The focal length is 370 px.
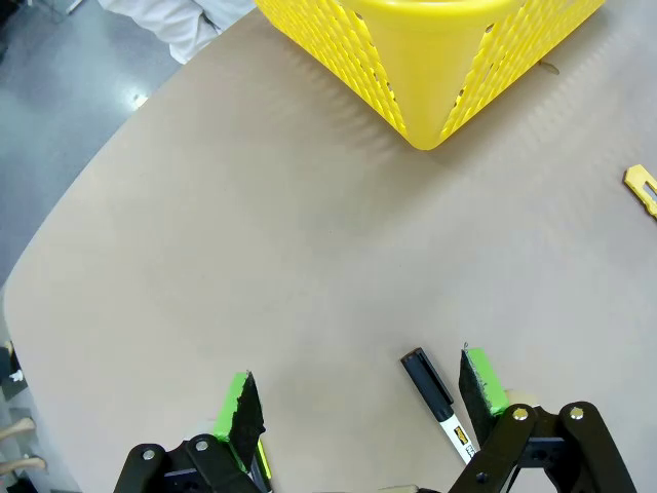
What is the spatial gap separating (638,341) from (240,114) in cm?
36.1

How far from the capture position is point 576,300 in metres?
0.221

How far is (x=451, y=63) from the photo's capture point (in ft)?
0.385

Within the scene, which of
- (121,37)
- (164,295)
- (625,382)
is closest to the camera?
(625,382)

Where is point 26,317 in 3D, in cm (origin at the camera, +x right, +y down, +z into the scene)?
(-35.3, 5.9, 31.6)

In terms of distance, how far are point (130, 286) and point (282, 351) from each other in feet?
0.488

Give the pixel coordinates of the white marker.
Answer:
(431, 394)

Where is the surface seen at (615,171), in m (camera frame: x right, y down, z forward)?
(0.216, -0.073, 0.222)

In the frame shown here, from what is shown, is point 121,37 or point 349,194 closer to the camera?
point 349,194

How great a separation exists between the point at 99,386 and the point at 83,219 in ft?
0.534

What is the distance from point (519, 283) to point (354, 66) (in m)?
0.174

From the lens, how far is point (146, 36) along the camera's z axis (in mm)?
1512

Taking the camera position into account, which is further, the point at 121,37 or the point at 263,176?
the point at 121,37

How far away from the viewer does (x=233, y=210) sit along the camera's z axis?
274 mm

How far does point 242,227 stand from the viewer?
271mm

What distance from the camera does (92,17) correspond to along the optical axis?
166.5 cm

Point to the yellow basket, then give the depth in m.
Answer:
[431, 62], 0.116 m

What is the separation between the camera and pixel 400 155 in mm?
254

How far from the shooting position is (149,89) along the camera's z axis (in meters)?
1.437
